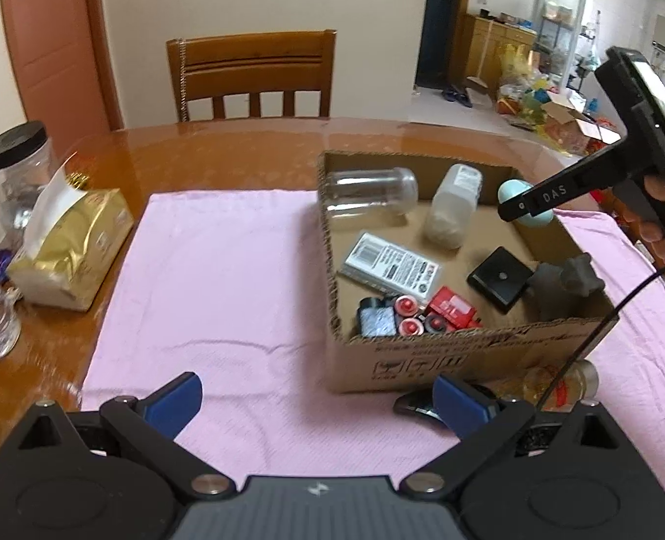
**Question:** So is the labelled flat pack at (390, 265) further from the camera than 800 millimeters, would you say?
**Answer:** no

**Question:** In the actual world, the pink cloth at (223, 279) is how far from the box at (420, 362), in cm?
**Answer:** ~19.8 centimeters

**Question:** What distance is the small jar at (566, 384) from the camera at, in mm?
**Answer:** ~234 millimeters

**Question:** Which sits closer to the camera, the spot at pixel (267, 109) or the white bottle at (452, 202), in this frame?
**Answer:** the white bottle at (452, 202)

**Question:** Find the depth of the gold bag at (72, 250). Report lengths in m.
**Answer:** ~0.281 meters

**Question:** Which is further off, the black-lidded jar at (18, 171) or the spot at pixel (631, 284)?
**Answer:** the spot at pixel (631, 284)

